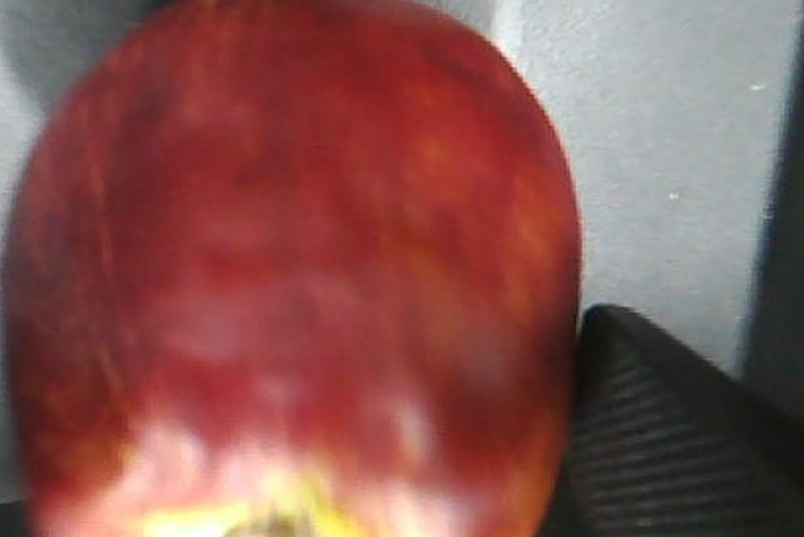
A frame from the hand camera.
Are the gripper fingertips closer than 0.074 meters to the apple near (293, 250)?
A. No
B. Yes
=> B
